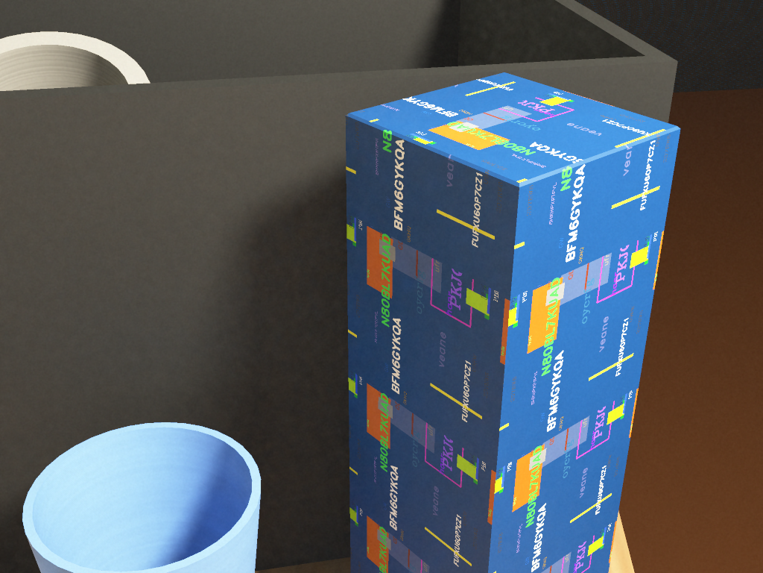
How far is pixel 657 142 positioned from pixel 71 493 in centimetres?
22.9

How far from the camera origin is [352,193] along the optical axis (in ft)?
1.011

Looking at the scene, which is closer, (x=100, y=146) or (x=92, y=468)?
(x=100, y=146)

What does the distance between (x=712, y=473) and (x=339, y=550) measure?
1.677 meters

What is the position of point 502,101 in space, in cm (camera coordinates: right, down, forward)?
(3.8, -5.8, 30.8)

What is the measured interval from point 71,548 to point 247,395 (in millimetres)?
86

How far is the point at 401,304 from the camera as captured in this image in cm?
30.6

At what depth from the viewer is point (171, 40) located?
0.562 m

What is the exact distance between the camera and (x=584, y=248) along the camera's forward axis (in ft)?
0.920

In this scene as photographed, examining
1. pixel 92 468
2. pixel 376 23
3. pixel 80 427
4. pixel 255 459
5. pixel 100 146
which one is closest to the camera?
pixel 100 146

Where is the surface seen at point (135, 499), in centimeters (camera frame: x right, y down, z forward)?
(-9.1, 7.9, 36.3)

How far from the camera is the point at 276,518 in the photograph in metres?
0.420

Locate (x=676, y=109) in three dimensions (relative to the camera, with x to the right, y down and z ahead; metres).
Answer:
(1.188, -0.714, 3.928)

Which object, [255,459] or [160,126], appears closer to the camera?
[160,126]

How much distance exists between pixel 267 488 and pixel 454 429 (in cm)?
13.4

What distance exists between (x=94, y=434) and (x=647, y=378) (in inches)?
78.83

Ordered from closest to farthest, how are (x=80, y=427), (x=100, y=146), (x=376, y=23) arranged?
(x=100, y=146), (x=80, y=427), (x=376, y=23)

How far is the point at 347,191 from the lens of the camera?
0.310 metres

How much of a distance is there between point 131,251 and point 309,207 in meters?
0.065

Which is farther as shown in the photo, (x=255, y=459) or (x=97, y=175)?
(x=255, y=459)

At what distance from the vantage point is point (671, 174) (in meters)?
0.296

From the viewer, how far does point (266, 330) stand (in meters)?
0.374

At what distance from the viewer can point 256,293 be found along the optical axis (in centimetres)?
36.6
